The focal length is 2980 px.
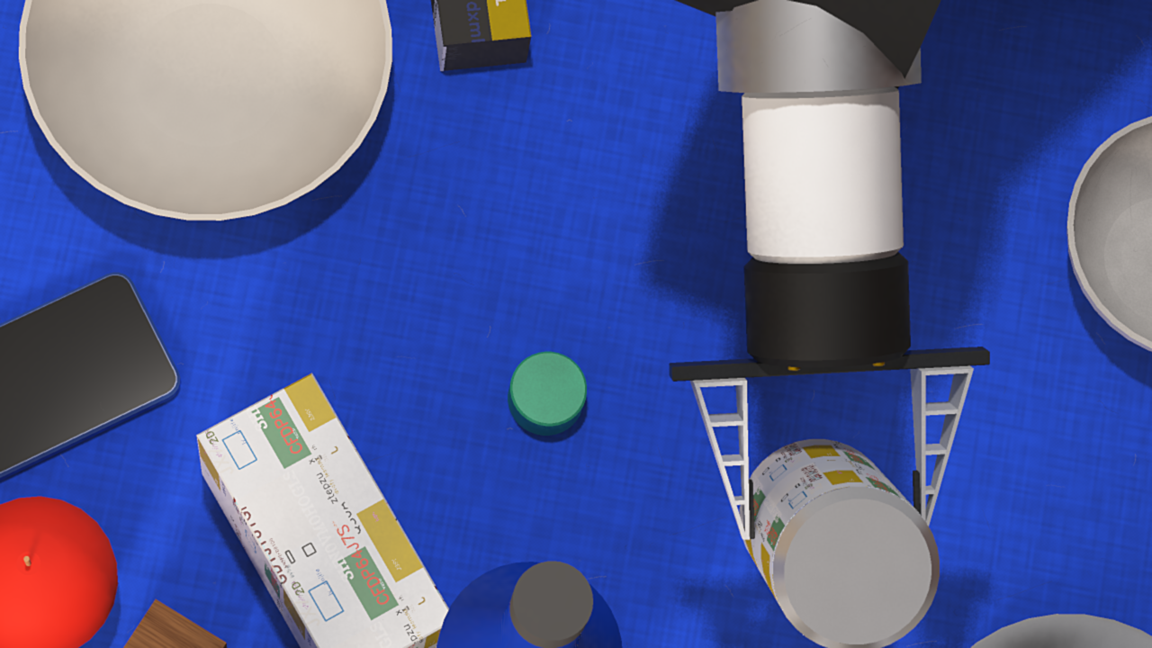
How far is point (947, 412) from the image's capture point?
120.9 centimetres

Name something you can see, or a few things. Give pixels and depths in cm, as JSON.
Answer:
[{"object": "bowl", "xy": [205, 95], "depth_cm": 146.6}]

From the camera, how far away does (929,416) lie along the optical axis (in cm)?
145.8

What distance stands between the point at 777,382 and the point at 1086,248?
6.62 inches

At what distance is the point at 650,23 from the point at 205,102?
0.226m

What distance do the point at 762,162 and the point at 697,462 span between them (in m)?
0.288

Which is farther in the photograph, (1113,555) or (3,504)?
(1113,555)

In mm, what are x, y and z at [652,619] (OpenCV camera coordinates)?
(37, 140, 1418)

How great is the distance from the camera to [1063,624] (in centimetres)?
141.8

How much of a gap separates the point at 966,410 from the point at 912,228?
9.6 cm

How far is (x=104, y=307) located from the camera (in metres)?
1.428

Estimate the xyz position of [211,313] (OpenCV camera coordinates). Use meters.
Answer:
(-0.176, -0.005, 1.440)

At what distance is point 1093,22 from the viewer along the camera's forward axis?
1523mm

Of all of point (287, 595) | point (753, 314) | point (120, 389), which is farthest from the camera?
point (120, 389)

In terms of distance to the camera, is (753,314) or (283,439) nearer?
(753,314)

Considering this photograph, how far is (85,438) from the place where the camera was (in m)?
1.414

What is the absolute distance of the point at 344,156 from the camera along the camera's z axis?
1421mm

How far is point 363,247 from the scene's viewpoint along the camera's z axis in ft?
4.777
